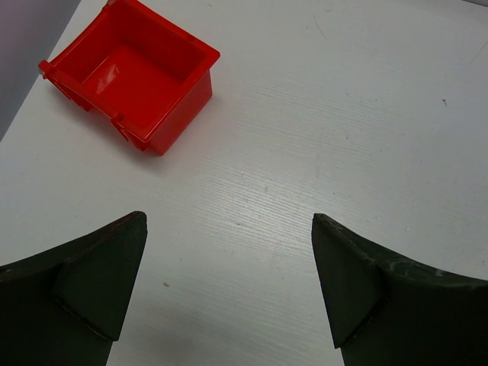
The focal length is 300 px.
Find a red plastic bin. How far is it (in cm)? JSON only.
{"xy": [133, 66], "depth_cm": 38.4}
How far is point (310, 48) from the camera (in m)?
0.397
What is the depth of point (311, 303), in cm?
31.8
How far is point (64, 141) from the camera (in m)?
0.361
